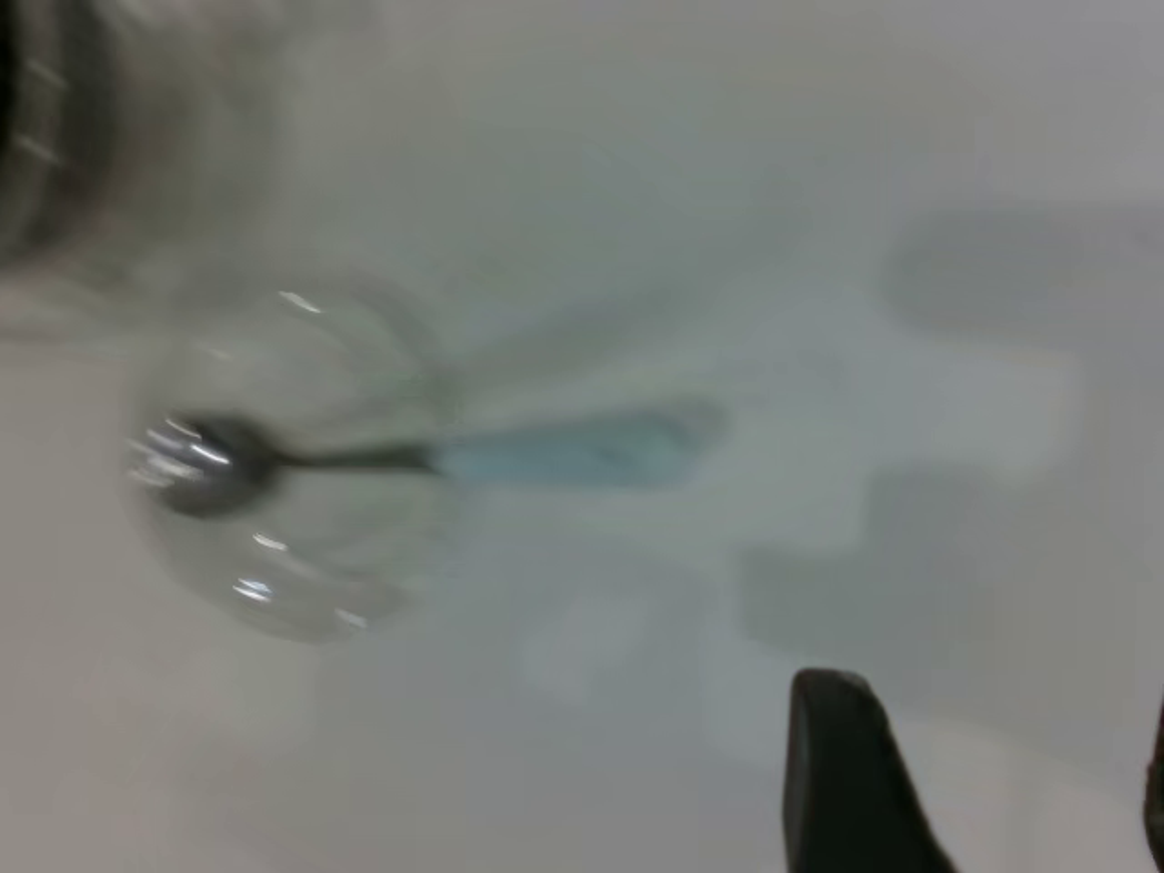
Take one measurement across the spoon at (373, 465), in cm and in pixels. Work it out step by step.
Real size ≈ 15.1 cm
Edges: (131, 466), (695, 464)
Size in the image = √((695 - 131)² + (466 - 464)²) = 564 px
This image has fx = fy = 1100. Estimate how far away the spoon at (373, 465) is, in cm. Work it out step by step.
Distance from the camera = focal length · real size / size in the image = 1100 · 15.1 / 564 = 29.5 cm
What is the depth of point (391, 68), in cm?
27.4
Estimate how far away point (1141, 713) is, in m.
0.25
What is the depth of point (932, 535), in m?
0.26
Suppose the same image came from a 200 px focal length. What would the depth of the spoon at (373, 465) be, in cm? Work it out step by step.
Distance from the camera = focal length · real size / size in the image = 200 · 15.1 / 564 = 5.4 cm
